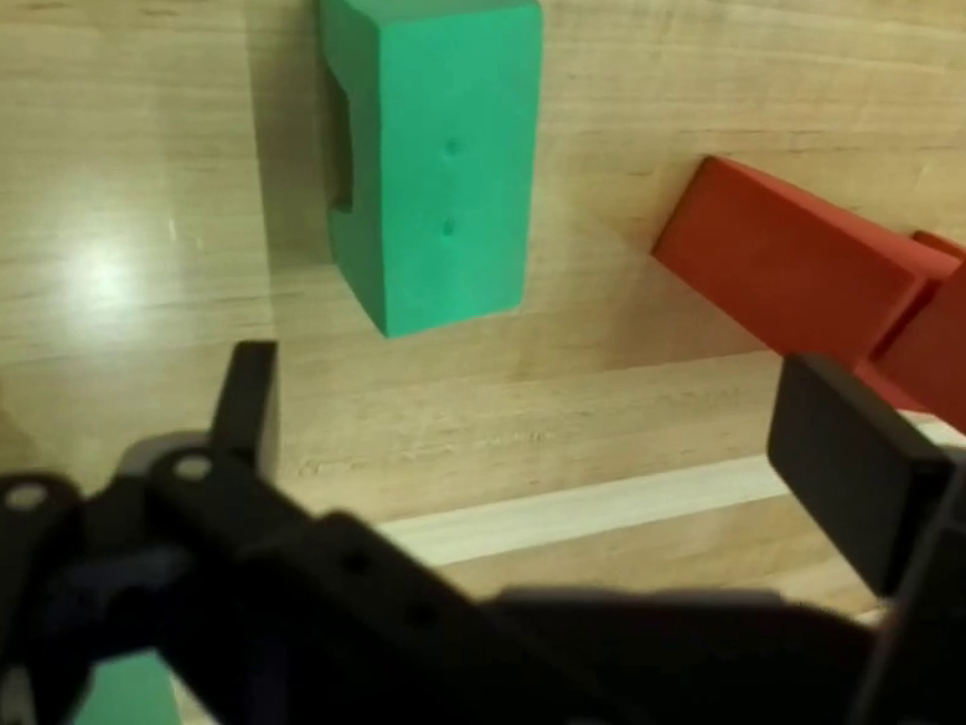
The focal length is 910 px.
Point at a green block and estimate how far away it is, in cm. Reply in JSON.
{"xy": [432, 31], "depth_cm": 17.0}
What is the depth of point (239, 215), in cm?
22.4
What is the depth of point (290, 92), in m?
0.21
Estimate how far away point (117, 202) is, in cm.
21.1
